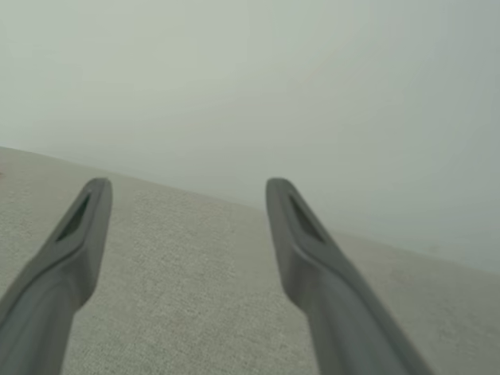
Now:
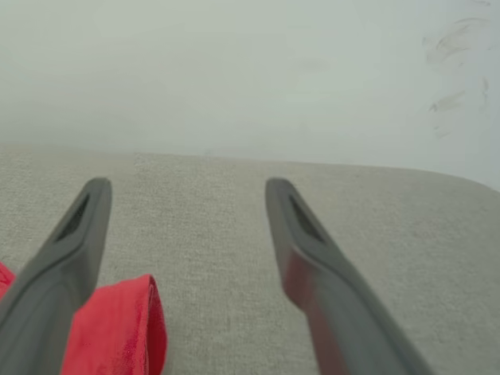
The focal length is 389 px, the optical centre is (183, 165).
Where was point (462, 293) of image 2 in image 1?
out of view
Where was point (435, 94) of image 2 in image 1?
out of view
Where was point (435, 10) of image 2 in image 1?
out of view
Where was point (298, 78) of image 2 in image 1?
out of view
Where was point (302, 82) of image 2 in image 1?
out of view
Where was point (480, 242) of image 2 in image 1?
out of view
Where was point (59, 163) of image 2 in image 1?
hidden
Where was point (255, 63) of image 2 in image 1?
out of view
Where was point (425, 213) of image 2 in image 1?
out of view
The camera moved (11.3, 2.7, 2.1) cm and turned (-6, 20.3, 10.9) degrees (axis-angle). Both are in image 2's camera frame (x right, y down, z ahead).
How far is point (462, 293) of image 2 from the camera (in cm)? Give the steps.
Match in image 1: out of view, so can't triangulate
Depth by eye ≈ 26.2 cm
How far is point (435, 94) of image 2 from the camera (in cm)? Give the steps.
Match in image 1: out of view, so can't triangulate
Depth by eye ≈ 57.7 cm
